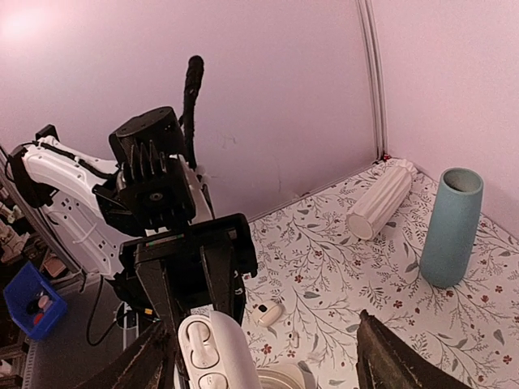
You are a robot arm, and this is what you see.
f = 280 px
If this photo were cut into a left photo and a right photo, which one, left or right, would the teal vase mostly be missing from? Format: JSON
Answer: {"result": "left"}
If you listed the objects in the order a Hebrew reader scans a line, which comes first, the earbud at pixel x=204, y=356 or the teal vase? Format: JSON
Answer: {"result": "the teal vase"}
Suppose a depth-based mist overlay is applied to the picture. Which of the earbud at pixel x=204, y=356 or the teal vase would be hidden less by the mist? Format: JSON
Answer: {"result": "the earbud"}
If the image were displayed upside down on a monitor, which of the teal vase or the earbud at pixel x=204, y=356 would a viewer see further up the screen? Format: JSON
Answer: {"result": "the earbud"}
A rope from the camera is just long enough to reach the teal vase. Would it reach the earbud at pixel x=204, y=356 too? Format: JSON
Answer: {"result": "yes"}
